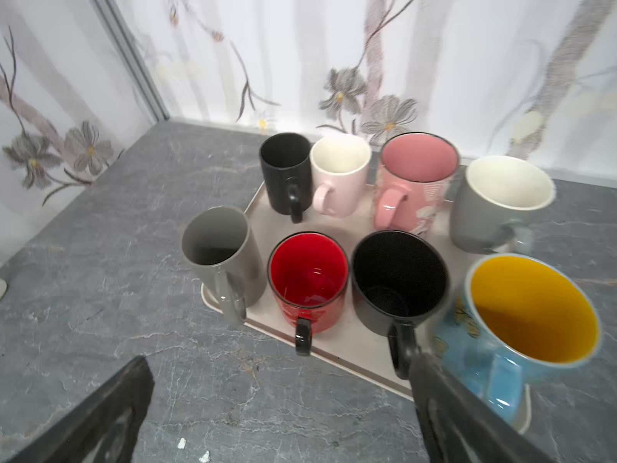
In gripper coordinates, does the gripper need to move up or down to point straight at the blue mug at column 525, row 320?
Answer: down
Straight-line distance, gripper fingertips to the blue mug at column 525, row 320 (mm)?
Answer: 272 millimeters
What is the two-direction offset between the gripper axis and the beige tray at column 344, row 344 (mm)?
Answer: right 80 millimeters, down 175 millimeters
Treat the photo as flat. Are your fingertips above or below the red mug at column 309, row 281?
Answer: below
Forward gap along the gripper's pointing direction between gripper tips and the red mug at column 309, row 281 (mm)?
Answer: 217 millimeters
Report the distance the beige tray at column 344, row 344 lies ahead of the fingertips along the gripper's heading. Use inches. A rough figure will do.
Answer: 6 inches
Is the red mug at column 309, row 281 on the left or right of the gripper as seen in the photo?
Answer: right
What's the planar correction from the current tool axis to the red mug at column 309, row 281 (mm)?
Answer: right 42 millimeters, down 135 millimeters
